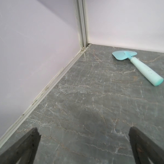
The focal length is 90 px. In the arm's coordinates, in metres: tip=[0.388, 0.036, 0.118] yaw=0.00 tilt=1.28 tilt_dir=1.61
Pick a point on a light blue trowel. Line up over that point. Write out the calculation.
Light blue trowel: pixel (138, 65)
Going straight down, the gripper lands at: (89, 155)
Gap right in the image: about 0.161 m
Gap up in the image: about 0.195 m
Image right, in the arm's axes = (cos(yaw), sin(yaw)) = (cos(0.00), sin(0.00)) = (1.000, 0.000)
Image up, in the arm's axes = (-sin(yaw), cos(yaw)) = (0.000, 1.000)
Move = gap right * image right + gap up * image up = 0.161 * (1.000, 0.000) + 0.195 * (0.000, 1.000) = (0.161, 0.195) m
Target = tip + move = (0.388, 0.036) + (0.161, 0.195) = (0.549, 0.231) m
Length of the move = sqrt(0.161^2 + 0.195^2) = 0.253 m
Lined up already (within 0.02 m)? 0.253 >= 0.02, so no
